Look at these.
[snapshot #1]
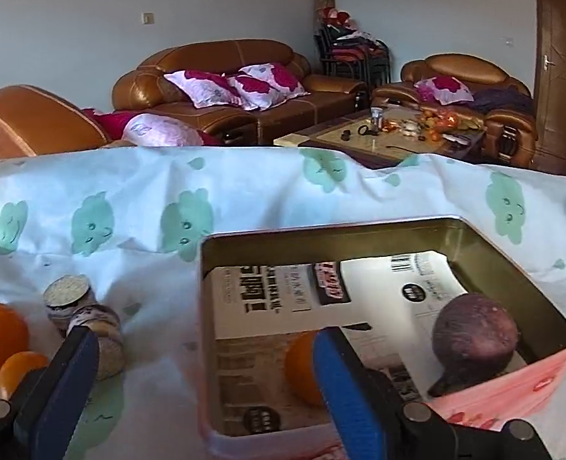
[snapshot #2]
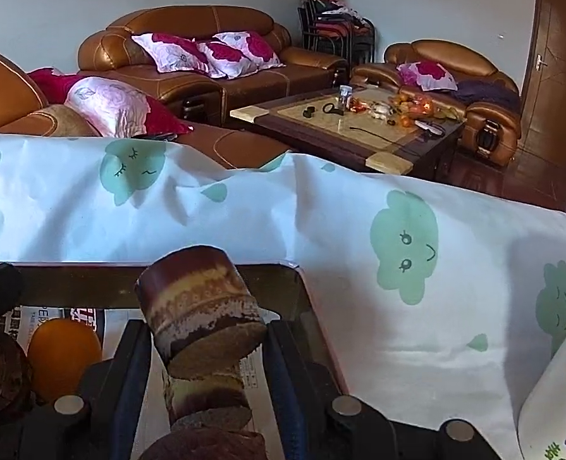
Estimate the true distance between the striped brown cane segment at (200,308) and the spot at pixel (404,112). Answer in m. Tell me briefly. About 1.92 m apart.
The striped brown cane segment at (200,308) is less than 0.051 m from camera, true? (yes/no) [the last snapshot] no
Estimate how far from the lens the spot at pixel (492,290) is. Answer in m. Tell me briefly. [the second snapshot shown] Depth: 0.21 m.
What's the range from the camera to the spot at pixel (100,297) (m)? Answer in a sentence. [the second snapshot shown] It's roughly 0.18 m from the lens.
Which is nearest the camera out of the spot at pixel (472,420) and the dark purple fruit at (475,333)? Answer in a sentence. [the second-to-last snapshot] That's the spot at pixel (472,420).
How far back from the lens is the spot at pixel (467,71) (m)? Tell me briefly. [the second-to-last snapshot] Somewhere near 3.29 m.
